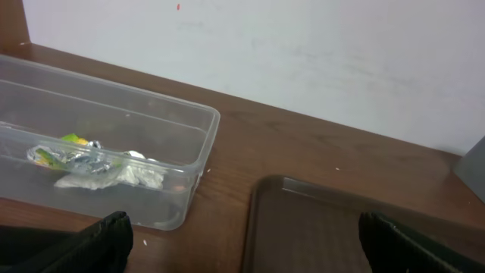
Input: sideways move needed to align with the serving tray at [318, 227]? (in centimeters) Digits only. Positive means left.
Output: -9.8
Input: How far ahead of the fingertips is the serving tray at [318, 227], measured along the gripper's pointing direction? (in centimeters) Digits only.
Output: 16.7
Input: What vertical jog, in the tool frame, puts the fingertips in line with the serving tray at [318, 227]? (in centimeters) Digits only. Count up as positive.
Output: -17.6
